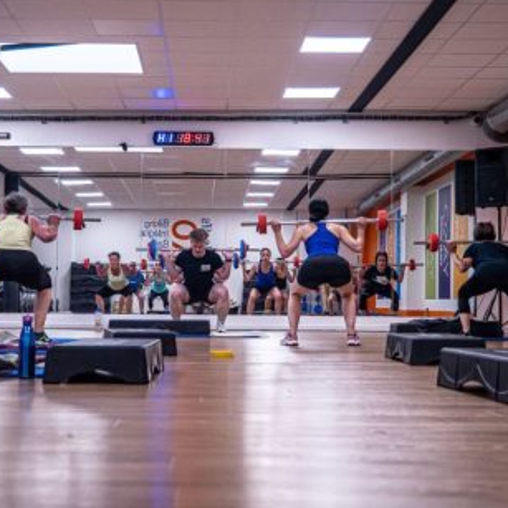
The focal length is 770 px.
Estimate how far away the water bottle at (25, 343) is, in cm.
319.5
